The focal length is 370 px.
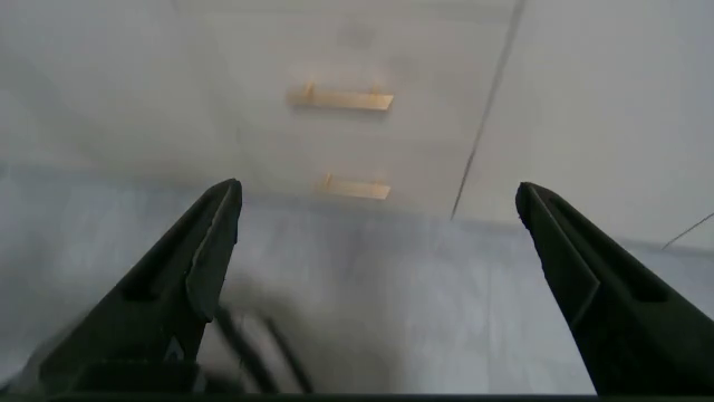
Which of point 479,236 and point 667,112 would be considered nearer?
point 667,112

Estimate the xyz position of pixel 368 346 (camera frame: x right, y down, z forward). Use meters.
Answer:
(0.025, 0.288, 0.709)

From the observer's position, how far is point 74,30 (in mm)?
536

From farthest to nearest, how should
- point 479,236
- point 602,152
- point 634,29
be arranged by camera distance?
point 479,236 > point 602,152 > point 634,29

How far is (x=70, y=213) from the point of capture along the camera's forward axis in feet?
2.961

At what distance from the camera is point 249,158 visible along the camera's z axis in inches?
30.21

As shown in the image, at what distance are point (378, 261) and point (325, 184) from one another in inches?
8.00

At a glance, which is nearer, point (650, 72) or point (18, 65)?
point (650, 72)

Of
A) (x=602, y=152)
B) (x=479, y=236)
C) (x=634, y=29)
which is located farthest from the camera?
(x=479, y=236)

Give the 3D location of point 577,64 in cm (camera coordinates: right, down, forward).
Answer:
(27.5, -16.7, 45.2)

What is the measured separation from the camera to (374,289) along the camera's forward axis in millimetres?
748

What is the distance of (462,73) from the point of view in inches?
19.23

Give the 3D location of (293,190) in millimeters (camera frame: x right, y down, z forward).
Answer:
(-145, -19, 859)

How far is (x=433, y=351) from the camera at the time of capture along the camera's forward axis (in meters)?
0.691

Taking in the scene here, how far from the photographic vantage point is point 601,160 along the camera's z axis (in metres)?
0.603

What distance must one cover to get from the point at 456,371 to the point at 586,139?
45.9 centimetres

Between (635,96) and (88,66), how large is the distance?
82.3cm

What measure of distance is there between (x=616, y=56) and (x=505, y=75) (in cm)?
12.3

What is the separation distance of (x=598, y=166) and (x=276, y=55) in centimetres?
55.4

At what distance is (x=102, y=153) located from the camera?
2.802 ft

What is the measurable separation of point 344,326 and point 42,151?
0.946 metres

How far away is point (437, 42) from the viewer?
1.492 feet

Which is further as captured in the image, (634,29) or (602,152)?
(602,152)
